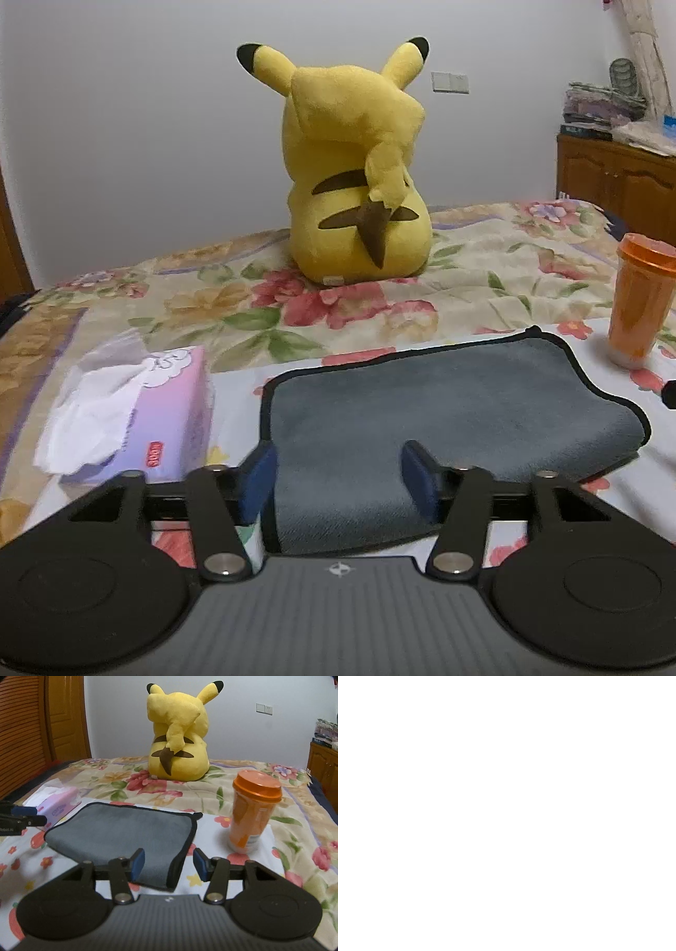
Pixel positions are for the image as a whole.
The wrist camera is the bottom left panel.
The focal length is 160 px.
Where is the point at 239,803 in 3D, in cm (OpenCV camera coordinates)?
(10.5, -1.8, 22.1)

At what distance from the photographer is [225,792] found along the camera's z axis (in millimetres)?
492

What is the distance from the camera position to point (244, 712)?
1.106 meters

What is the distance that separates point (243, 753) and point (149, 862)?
1.505 m

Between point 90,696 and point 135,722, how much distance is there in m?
0.750

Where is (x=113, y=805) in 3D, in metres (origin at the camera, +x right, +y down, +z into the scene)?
(-0.149, -0.024, 0.391)

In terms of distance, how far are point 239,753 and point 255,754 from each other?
0.544 ft

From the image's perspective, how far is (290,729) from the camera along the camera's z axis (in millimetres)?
1020

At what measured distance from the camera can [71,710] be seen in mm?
1194

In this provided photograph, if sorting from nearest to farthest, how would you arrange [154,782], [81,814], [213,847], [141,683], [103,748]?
[213,847], [81,814], [154,782], [141,683], [103,748]

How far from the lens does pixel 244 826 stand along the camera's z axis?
0.228m

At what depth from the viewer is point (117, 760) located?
33.87 inches

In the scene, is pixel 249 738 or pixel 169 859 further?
pixel 249 738

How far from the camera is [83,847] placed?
24.5cm

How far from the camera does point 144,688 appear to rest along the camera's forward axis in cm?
118.3

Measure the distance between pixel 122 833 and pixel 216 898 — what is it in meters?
0.263

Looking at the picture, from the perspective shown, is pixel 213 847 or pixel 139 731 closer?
pixel 213 847
